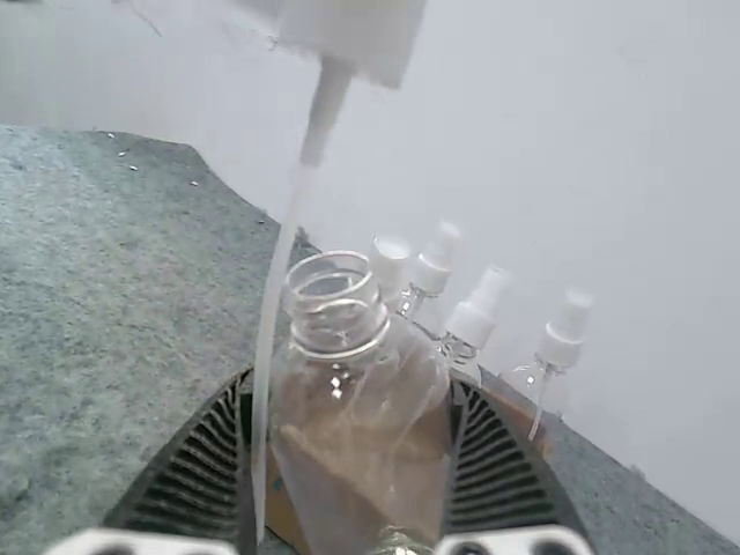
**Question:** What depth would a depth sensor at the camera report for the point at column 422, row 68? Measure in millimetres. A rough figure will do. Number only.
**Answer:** 568

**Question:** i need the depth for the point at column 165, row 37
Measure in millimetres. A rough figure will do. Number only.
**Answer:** 770

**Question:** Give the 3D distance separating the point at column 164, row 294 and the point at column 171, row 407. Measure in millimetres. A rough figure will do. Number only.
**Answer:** 140

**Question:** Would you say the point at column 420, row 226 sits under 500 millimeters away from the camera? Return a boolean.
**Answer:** False

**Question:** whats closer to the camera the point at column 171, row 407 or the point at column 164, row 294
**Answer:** point at column 171, row 407

